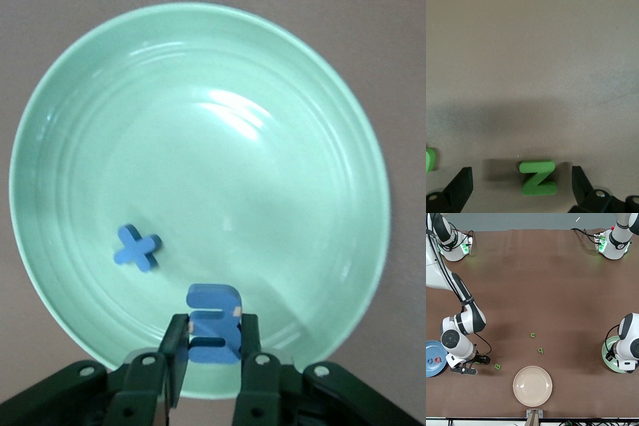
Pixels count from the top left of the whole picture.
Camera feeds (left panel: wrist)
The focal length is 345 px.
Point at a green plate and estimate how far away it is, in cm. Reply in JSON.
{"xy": [321, 132], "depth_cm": 16.3}
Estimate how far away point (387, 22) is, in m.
0.160
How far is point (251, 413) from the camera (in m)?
0.085
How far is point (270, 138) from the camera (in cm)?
17.5
